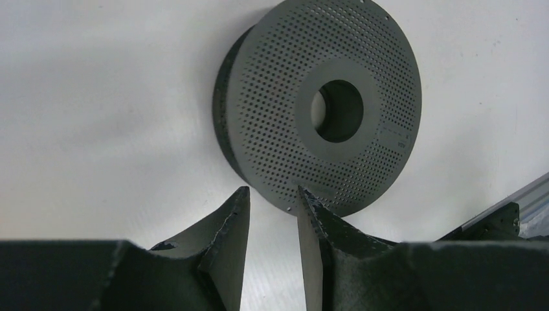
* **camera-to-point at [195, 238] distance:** 7.9 cm
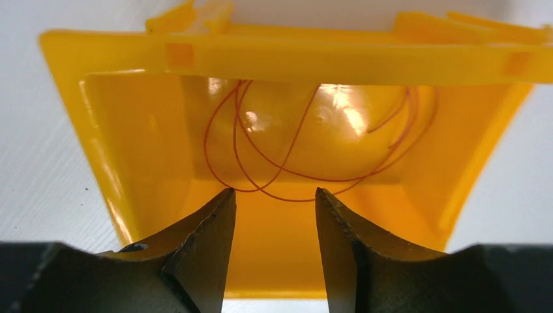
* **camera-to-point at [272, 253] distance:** 15.6 cm
